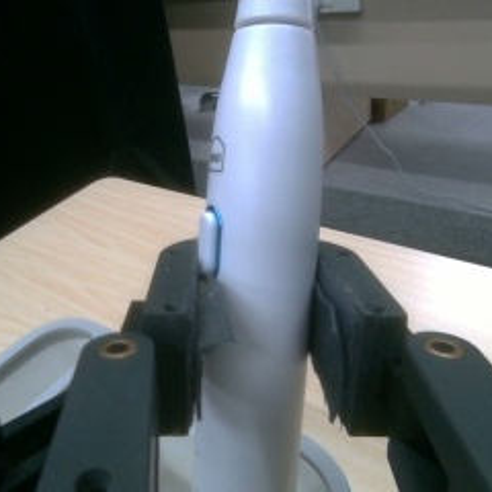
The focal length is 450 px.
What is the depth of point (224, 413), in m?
0.093
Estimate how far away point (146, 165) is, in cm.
132.4
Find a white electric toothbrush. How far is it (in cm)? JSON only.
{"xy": [259, 220], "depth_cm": 8.5}
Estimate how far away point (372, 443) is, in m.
0.246
